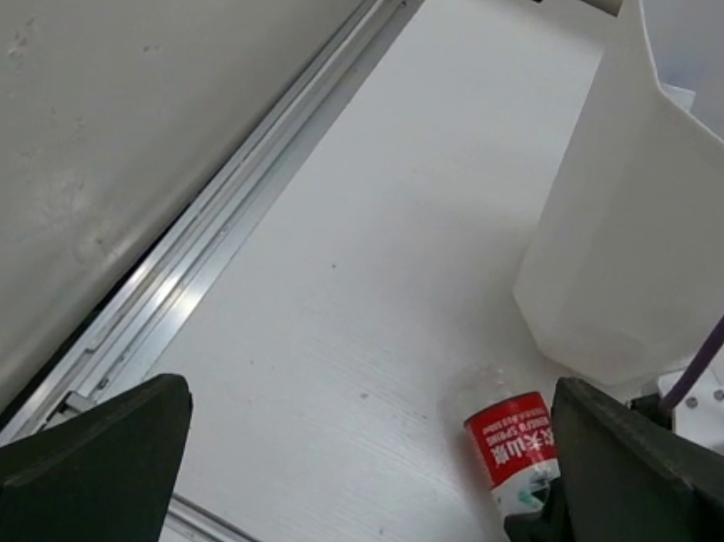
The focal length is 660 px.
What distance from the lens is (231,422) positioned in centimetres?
49.7

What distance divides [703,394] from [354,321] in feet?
0.943

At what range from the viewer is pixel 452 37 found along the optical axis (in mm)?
730

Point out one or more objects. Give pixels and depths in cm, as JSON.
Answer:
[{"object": "aluminium rail", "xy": [204, 269], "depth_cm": 56.9}]

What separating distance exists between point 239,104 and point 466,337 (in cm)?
30.2

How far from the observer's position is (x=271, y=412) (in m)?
0.503

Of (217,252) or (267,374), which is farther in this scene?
(217,252)

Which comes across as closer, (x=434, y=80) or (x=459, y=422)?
(x=459, y=422)

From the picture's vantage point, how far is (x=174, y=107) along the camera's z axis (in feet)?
1.727

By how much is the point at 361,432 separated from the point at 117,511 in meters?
0.400

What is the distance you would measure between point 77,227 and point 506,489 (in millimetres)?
361

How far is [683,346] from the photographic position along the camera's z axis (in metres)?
0.428

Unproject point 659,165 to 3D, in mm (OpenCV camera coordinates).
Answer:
(153, -54, 333)

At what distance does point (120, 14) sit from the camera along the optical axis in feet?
1.354

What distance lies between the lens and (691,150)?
0.311 m

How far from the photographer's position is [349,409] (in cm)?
51.1

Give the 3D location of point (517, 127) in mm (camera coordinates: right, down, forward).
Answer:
(160, -146, 676)

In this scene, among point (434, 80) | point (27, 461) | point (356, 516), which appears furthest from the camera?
point (434, 80)
